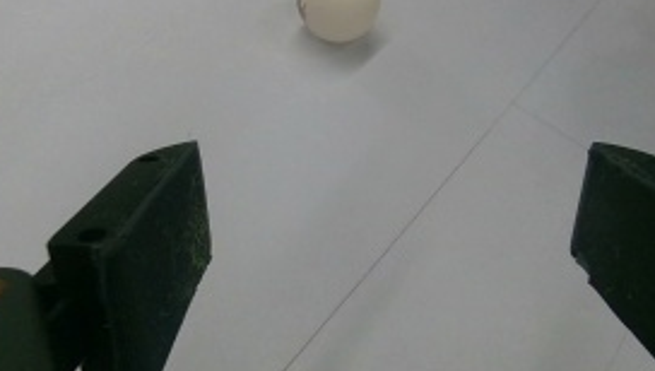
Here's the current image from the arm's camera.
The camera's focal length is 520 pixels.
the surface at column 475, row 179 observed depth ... 22.8 centimetres.
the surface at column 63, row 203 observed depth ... 20.8 centimetres.
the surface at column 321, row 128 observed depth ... 23.8 centimetres.
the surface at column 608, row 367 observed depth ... 18.2 centimetres.
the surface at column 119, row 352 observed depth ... 7.8 centimetres.
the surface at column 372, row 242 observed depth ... 20.6 centimetres.
